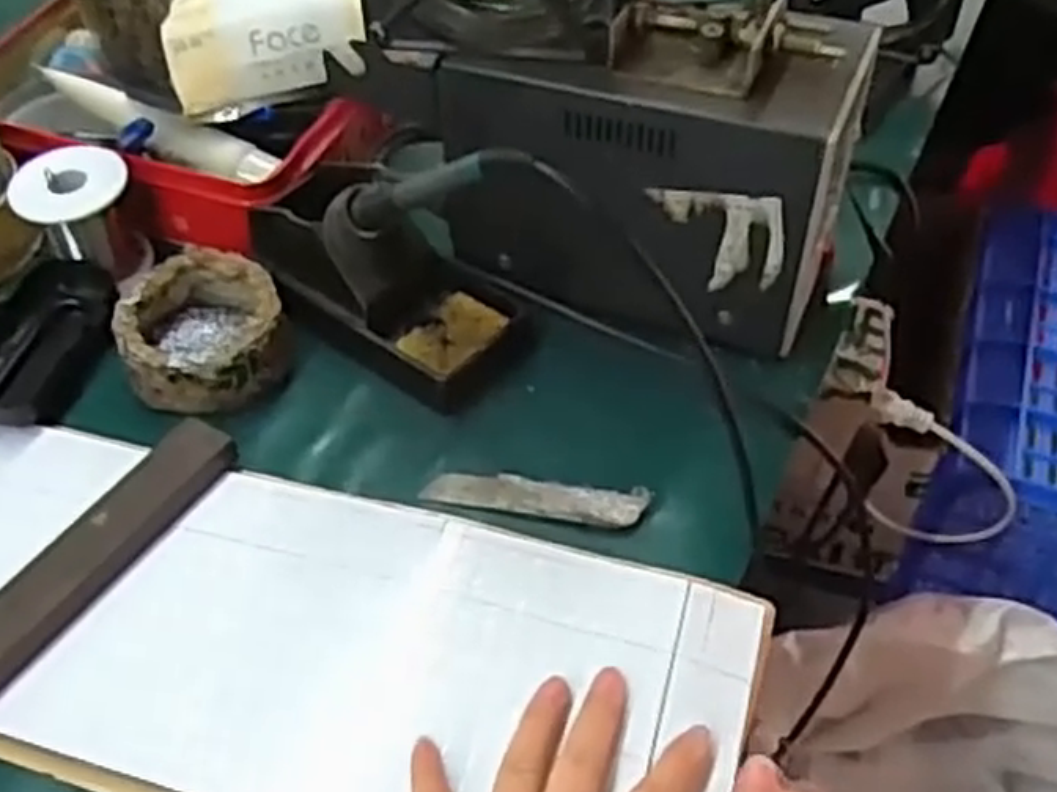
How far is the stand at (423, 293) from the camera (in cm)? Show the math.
Endpoints: (285, 196), (486, 389)
Physical size ≈ 14.5 cm
Size in the image = √((486 − 285)² + (389 − 196)²) = 279 px
Focal length ≈ 1110 px
Depth = focal length × physical size / size in the image = 1110 × 14.5 / 279 = 57.7 cm
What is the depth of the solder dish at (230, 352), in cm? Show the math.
Endpoints: (112, 331), (290, 332)
Physical size ≈ 9.4 cm
Size in the image = √((290 − 112)² + (332 − 331)²) = 178 px
Depth = focal length × physical size / size in the image = 1110 × 9.4 / 178 = 58.6 cm
